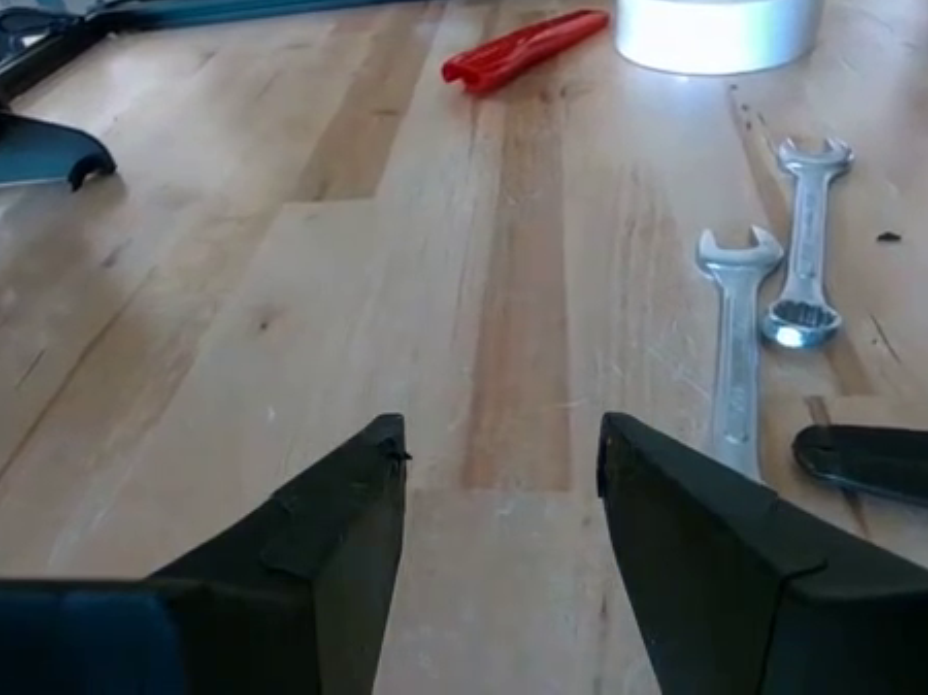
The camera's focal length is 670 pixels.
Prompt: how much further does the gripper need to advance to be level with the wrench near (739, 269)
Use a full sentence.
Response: The fingertips would come level with the wrench near (739, 269) after a forward move of 13.2cm.

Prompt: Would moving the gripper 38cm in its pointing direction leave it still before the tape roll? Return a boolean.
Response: false

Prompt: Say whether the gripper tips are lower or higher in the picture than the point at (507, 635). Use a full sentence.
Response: The gripper tips are higher in the picture.

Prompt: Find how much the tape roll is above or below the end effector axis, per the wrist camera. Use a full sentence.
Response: In the eye-in-hand camera, the up/down gap between the gripper's aim and the tape roll is 9.3cm up.

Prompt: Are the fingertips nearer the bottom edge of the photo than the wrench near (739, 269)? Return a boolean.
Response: True.

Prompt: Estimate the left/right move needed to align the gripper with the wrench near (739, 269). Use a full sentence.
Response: The arm's lateral step to align the jaws with the wrench near (739, 269) is 9.1cm to the right.

